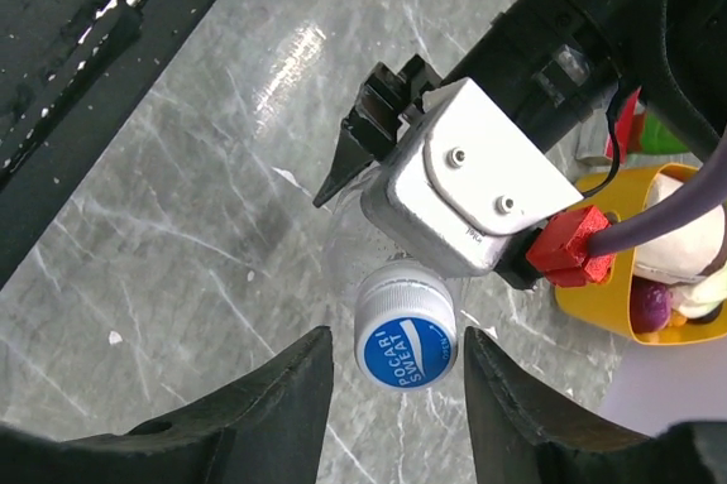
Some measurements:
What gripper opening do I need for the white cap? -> It measures about 2.9 cm.
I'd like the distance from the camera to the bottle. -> Depth: 13.6 cm.
